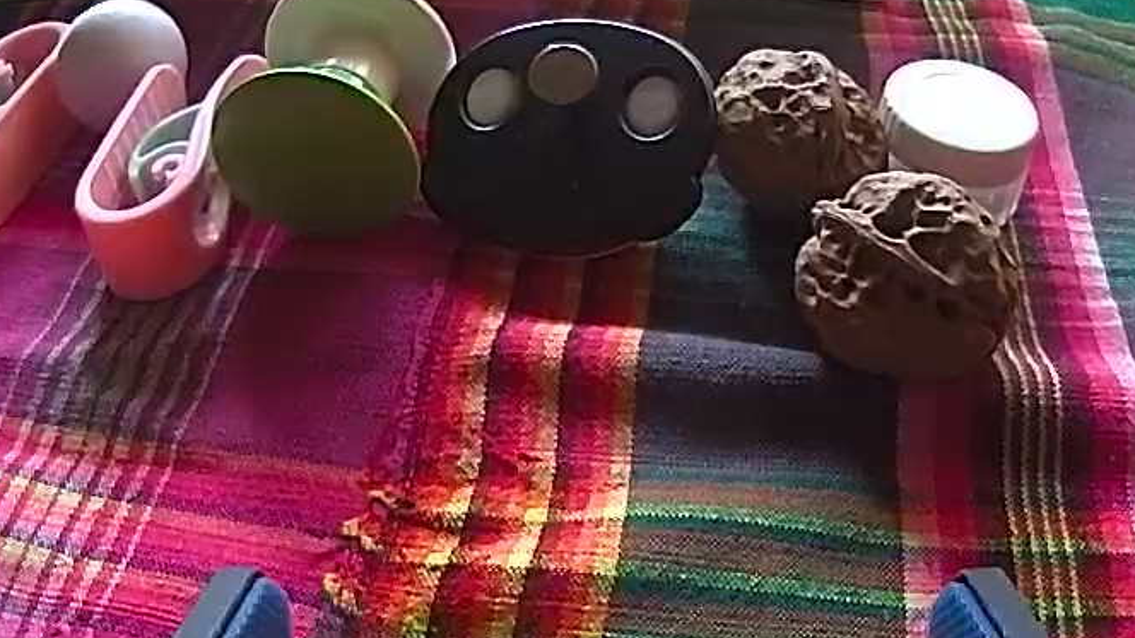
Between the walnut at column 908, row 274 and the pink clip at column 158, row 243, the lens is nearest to the walnut.
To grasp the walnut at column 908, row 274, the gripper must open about 31mm.
